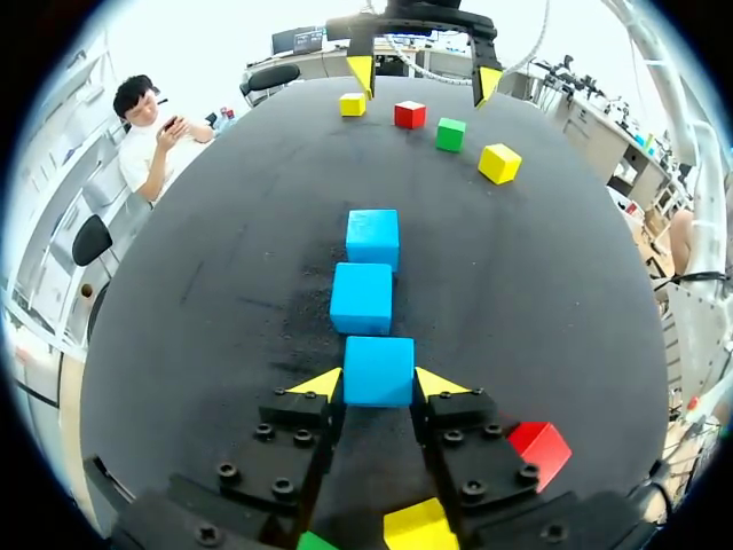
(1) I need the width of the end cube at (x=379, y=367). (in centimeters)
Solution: 3.2 centimeters or so.
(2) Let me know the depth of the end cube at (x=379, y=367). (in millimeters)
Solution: The camera is 100 millimeters from the end cube at (x=379, y=367).
